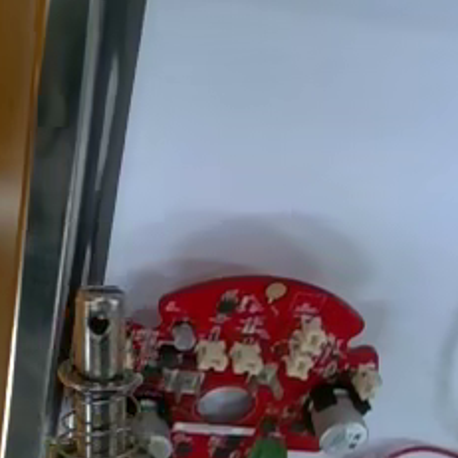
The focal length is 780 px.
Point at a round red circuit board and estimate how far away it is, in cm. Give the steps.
Pixel: (221, 369)
Edge pixels: (145, 398), (350, 342)
Size in pixels = sqrt((350 - 145)^2 + (398 - 342)^2) = 213 px
Actual size: about 6.6 cm
Depth = focal length * actual size / size in pixels = 780 * 6.6 / 213 = 24.2 cm
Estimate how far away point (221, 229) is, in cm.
23.4
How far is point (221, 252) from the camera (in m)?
0.238
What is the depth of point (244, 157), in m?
0.225
